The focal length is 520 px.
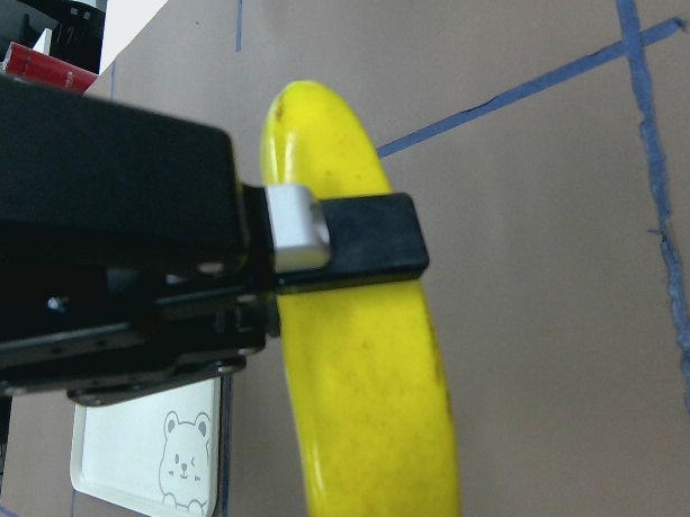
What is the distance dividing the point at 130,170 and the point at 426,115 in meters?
0.331

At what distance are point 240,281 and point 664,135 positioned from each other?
0.842 ft

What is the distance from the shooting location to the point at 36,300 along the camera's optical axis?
0.110 metres

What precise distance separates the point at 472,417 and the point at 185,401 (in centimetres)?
35.6

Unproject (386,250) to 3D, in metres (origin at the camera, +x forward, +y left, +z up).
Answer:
(0.126, -0.010, 0.002)

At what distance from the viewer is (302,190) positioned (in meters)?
0.121

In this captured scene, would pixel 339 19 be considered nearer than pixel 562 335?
No

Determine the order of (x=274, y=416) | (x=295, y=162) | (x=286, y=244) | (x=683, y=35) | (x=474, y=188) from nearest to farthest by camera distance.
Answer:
(x=286, y=244) → (x=295, y=162) → (x=683, y=35) → (x=474, y=188) → (x=274, y=416)

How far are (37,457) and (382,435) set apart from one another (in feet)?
3.207

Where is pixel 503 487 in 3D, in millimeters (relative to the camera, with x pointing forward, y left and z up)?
(305, -93, -134)

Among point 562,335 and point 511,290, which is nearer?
point 562,335

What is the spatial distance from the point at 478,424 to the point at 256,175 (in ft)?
1.113

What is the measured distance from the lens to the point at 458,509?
0.126 m

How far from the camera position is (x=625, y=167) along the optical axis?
0.285 metres

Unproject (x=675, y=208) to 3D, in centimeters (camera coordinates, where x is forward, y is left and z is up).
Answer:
(26.5, -16.8, 2.5)

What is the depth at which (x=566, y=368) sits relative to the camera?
29.0 centimetres

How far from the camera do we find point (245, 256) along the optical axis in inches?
4.19

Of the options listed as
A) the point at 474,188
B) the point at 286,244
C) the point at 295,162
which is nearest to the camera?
the point at 286,244

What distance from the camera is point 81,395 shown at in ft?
0.496

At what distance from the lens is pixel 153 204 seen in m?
0.090

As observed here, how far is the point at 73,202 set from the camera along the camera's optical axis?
83 mm

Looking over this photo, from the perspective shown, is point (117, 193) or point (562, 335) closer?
point (117, 193)

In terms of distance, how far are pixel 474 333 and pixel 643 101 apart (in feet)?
0.537
